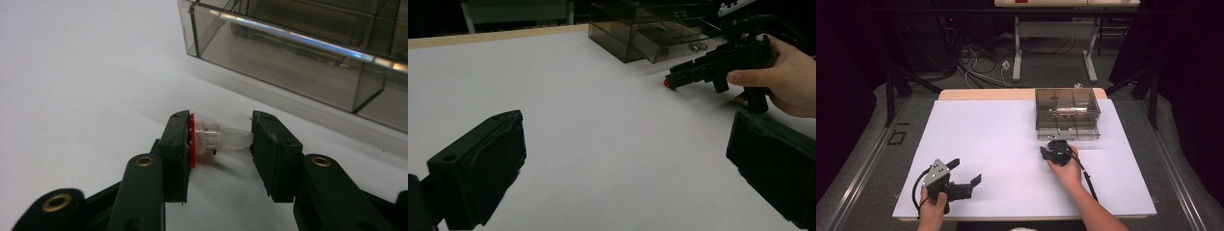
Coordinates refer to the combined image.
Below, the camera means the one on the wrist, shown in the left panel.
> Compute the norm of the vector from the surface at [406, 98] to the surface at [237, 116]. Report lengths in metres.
0.073
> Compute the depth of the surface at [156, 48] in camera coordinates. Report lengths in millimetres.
157
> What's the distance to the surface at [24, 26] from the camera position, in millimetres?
178
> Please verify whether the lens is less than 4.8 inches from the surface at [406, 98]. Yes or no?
yes
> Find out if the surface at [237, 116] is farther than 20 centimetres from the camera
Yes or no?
no
